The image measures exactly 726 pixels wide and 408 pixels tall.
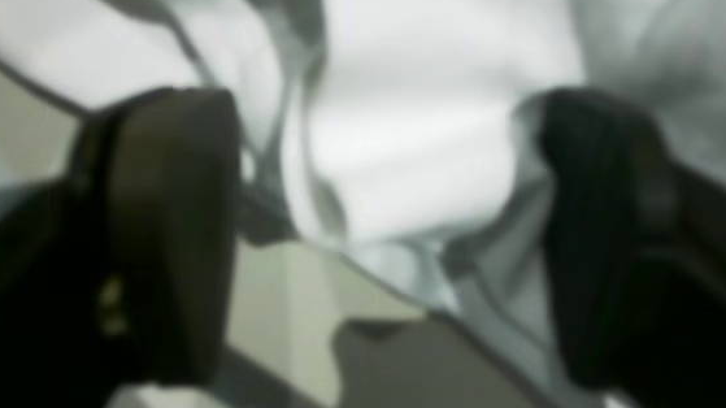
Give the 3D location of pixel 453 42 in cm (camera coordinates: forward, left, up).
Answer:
(12.6, -1.6, 2.9)

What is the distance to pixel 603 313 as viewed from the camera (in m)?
0.084

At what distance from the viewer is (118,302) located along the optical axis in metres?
0.084

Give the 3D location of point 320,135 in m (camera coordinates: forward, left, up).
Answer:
(0.124, 0.007, 0.012)

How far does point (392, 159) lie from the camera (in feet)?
0.402

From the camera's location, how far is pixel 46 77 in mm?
153

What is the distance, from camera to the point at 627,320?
0.082 metres

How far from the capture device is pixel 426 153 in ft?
0.399

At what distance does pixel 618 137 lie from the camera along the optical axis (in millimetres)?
80

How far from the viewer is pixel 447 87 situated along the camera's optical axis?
0.408 ft

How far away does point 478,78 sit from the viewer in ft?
0.413

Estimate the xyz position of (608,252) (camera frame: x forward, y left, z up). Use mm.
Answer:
(82, -29, -6)
